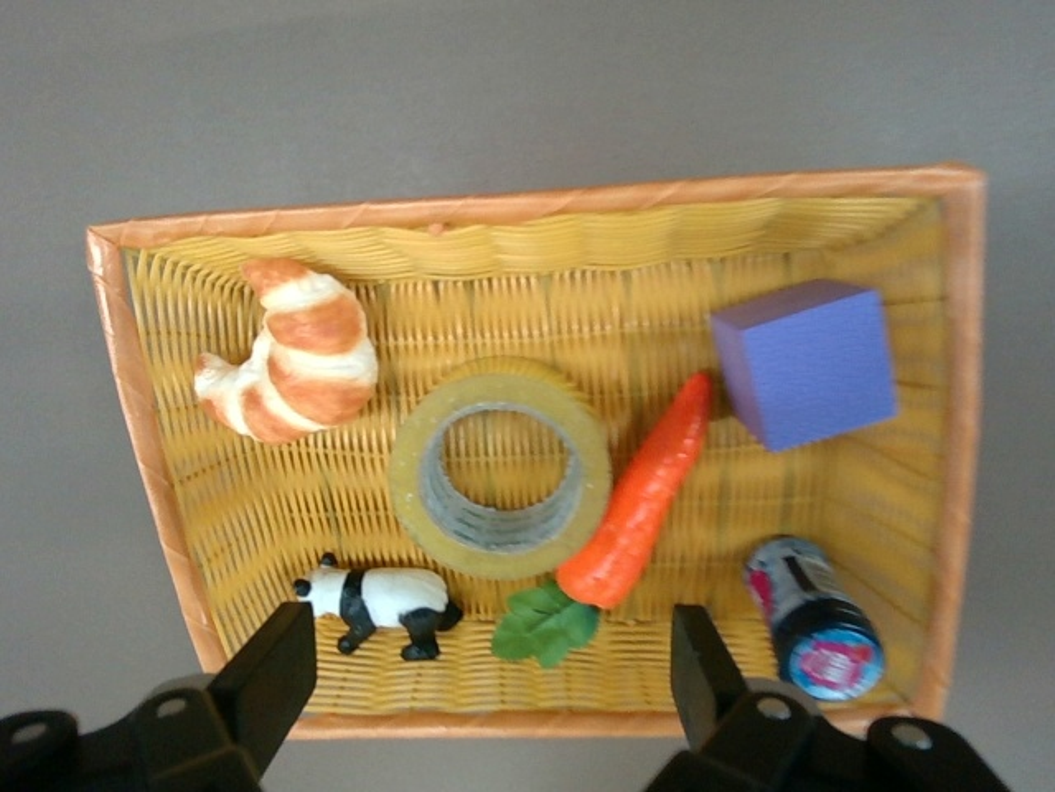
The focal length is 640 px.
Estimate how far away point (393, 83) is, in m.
0.32
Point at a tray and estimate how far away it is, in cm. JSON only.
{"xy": [544, 207], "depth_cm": 27.9}
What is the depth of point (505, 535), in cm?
35.0
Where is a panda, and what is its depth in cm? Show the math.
Location: (379, 598)
Edge pixels: (298, 598), (455, 622)
Size in the image = √((455 - 298)² + (622 - 598)²) = 159 px
Real size ≈ 9.2 cm
Distance = focal length · real size / size in the image = 640 · 9.2 / 159 = 37.0 cm
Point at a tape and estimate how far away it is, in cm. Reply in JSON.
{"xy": [500, 469], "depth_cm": 37.5}
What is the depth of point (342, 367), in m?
0.32
